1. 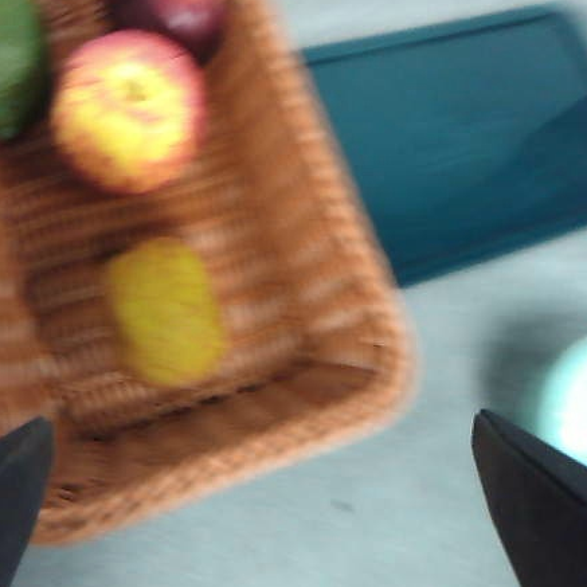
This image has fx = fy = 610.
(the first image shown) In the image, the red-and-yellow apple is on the left.
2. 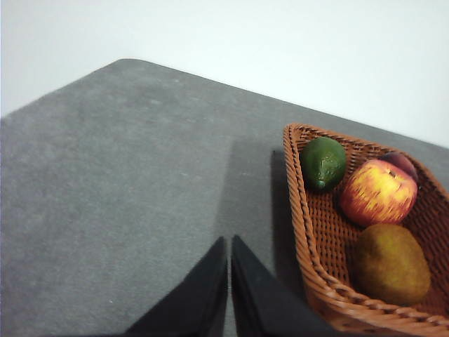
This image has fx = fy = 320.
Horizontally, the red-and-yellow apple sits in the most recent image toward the right.
